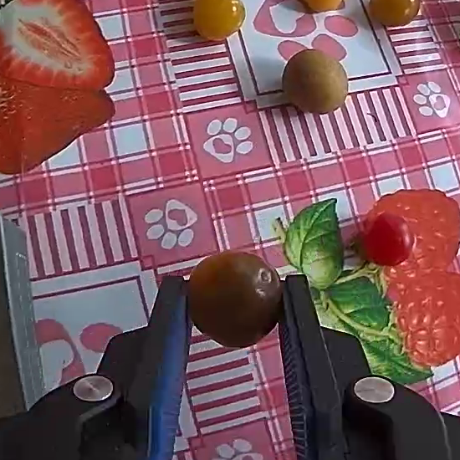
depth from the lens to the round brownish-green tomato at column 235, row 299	4.3 inches
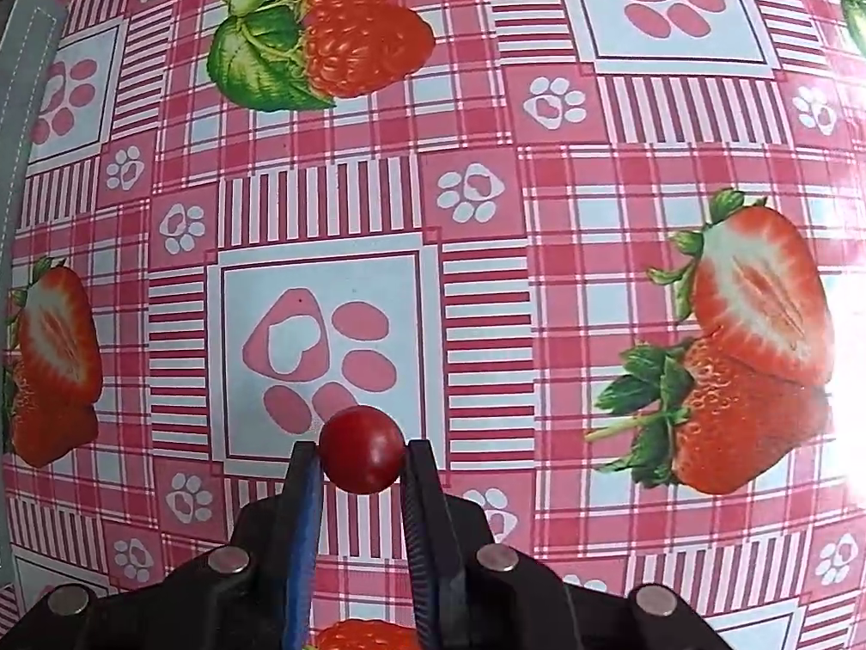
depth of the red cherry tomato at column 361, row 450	4.4 inches
